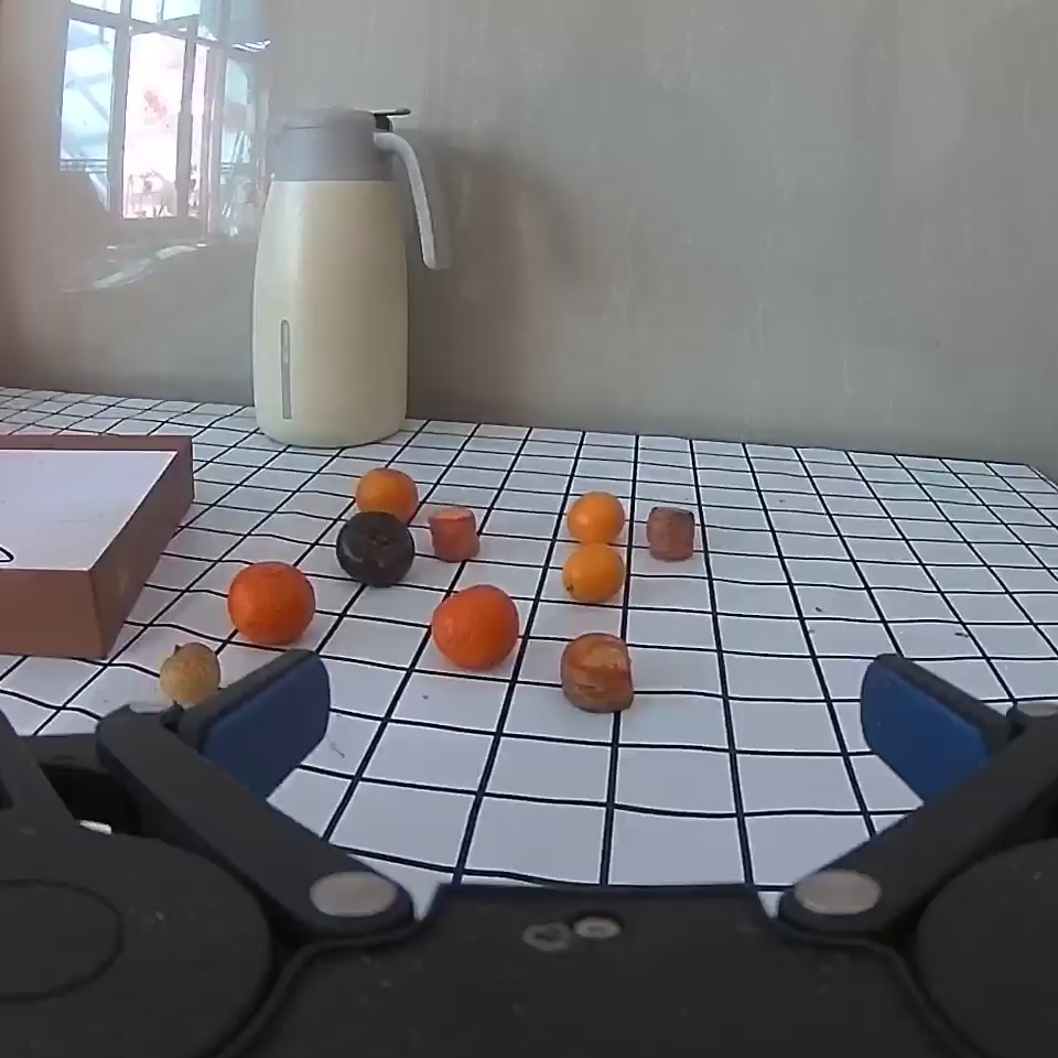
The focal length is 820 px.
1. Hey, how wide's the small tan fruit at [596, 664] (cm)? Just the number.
2.9
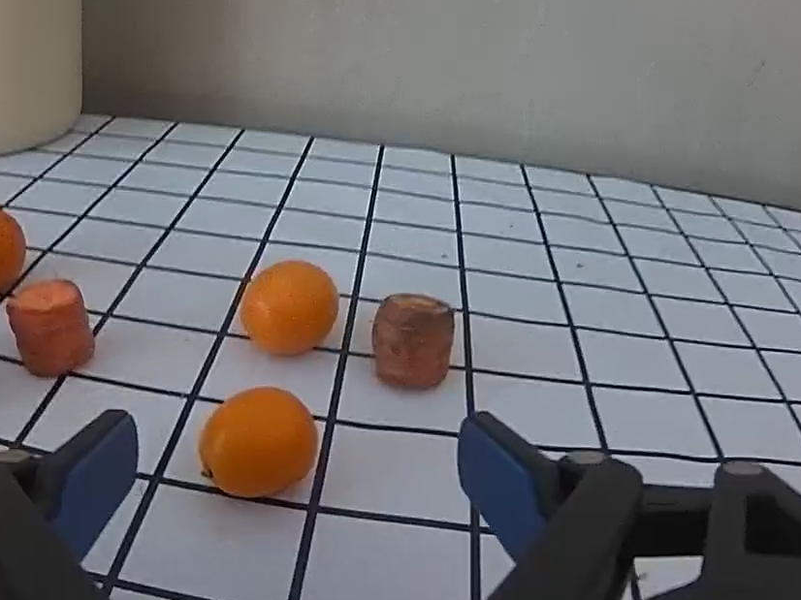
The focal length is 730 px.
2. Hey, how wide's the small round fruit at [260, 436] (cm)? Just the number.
3.3
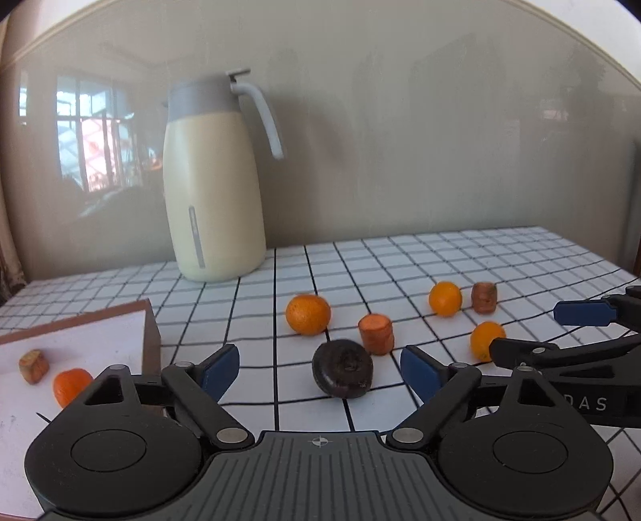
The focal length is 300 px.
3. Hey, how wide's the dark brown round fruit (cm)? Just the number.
4.2
